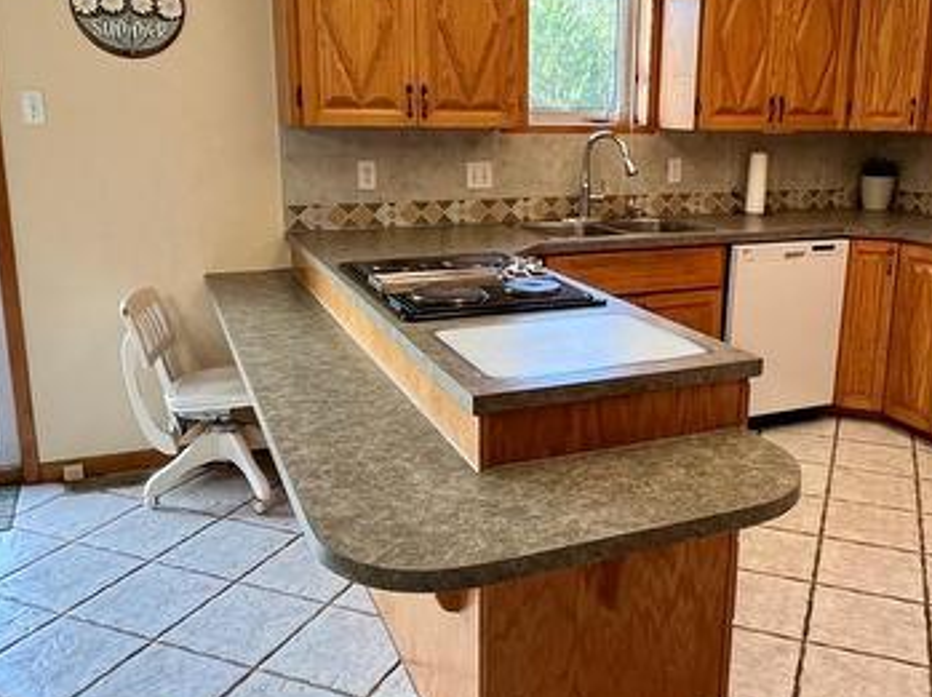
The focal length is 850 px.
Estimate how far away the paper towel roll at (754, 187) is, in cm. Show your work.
Edge pixels: (758, 151), (754, 215)
Real span ~ 32.8 cm
Span in the image = sqrt((758 - 754)**2 + (215 - 151)**2) = 64 px
Depth = focal length * real span / span in the image = 850 * 32.8 / 64 = 435.6 cm
